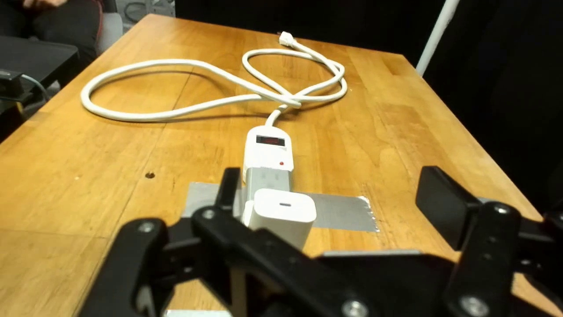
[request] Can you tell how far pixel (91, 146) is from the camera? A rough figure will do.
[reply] 35 centimetres.
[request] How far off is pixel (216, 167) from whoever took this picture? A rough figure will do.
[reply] 36 centimetres.
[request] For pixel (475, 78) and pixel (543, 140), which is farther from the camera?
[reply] Pixel (475, 78).
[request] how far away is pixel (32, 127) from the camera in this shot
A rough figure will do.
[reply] 36 centimetres.
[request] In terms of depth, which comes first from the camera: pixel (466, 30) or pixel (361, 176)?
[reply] Pixel (361, 176).
